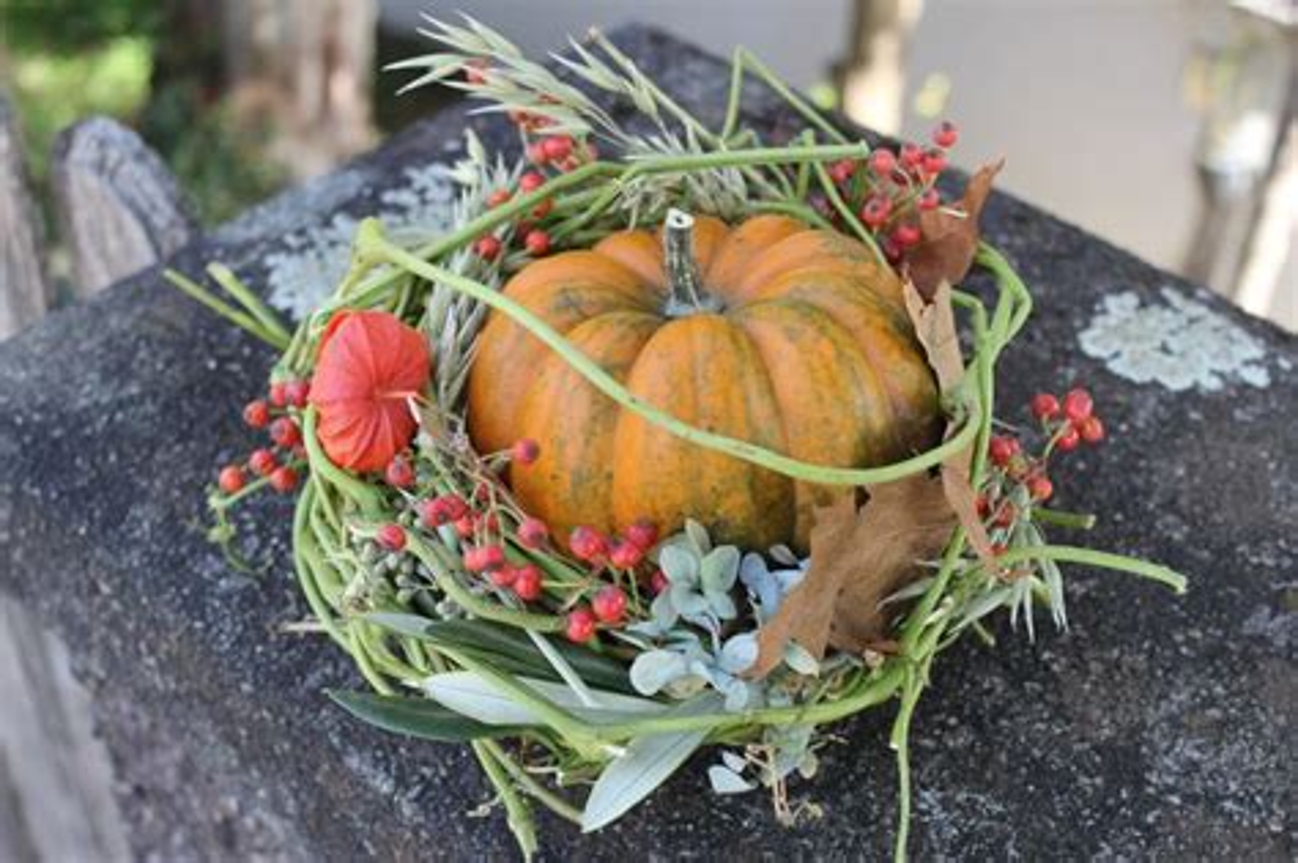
What is the direct line distance between the berry cluster seen at (524, 535) and the orange physalis lantern seen at (368, 387)? [cm] Answer in JSON. Answer: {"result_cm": 7.5}
How far away from the viewer does the orange and green pumpkin seen at (705, 368) sit? [cm] Answer in JSON. Answer: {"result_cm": 77.3}
The berry cluster seen at (524, 535) is how far from the camera? [cm] Answer in JSON. Answer: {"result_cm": 75.7}
Depth reading at the orange physalis lantern? [cm] Answer in JSON. Answer: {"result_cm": 78.2}
Report the depth value at the point at (17, 469). [cm] Answer in JSON. Answer: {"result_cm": 94.0}
I'd like the distance from the camera to the point at (809, 332). [cm] Answer in JSON. Answer: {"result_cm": 77.8}
